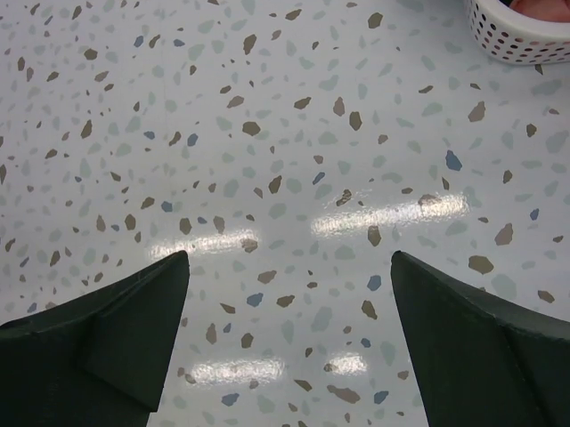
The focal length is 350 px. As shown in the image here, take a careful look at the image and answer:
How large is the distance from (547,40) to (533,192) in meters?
0.127

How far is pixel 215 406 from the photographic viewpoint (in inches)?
13.92

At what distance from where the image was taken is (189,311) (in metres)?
0.373

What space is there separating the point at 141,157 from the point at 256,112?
0.149 meters

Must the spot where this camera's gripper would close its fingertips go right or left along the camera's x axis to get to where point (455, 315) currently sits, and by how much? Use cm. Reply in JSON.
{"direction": "right", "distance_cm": 4.5}

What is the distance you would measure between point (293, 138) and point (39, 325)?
12.72 inches

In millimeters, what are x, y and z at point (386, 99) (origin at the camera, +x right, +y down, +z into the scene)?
(96, -122, 355)

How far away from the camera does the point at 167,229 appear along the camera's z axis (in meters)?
0.392

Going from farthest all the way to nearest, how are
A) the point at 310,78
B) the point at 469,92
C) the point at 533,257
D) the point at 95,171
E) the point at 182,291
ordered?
the point at 95,171 > the point at 310,78 > the point at 469,92 > the point at 533,257 > the point at 182,291

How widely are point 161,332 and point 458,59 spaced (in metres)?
0.366

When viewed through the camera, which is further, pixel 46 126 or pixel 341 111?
pixel 46 126

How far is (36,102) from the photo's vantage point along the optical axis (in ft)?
1.506

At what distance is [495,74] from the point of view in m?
0.334

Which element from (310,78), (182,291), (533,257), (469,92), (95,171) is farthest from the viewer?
(95,171)

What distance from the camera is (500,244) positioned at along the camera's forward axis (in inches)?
12.40

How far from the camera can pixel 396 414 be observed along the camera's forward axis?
31.6 centimetres

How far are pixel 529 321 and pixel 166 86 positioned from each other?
0.436m

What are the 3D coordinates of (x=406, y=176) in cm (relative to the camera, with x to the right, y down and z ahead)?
(11.2, -4.1, 34.1)

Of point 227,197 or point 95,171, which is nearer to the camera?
point 227,197

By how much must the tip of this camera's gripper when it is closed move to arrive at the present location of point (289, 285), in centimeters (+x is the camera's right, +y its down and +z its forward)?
(-0.1, 4.9, 20.4)

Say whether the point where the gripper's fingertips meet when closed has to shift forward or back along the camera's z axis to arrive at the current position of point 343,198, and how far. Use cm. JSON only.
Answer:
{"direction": "forward", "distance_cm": 20.3}

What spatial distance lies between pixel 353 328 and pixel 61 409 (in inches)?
11.48

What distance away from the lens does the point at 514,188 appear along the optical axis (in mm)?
318

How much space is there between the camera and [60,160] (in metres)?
0.438

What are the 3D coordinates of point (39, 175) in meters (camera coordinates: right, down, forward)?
(-0.323, -0.055, 0.442)

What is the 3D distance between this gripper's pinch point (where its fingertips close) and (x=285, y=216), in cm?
21.5
